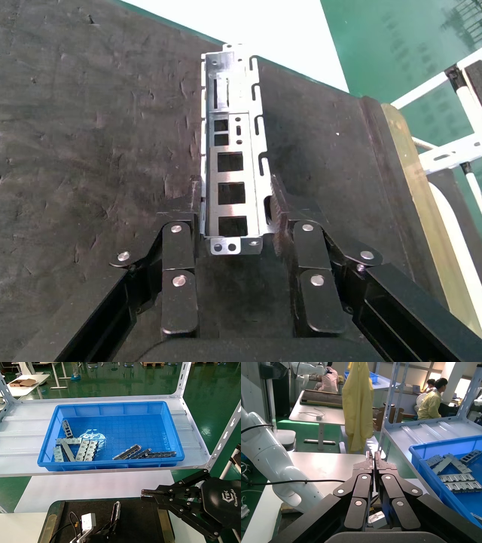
### What's the distance between the black container @ 47,136 and the surface at 428,194, in inches? Return JSON.
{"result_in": 13.2}

### Please tell me the depth of the black container @ 47,136 as seen from the camera. Report lengths in inches. Return JSON.
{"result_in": 5.8}

### Depth reading at the surface at 14,306, in inches? Return JSON.
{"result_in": 4.5}

### what is distance of the surface at 387,295 to the camera
Report lengths in inches. Return JSON.
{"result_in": 3.7}

### Please determine whether the surface at 428,194 is closer to the camera than the surface at 85,333. Return JSON.
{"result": false}

### Determine the distance from the surface at 85,333 to the surface at 0,149. Report lengths in inches. Return JSON.
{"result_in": 3.9}

### Need depth of the surface at 149,175 from the camera. Report lengths in inches. Return JSON.
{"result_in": 6.7}

### How far away does the surface at 0,149 sit from the point where this was shot, in inches? Return JSON.
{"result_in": 5.2}

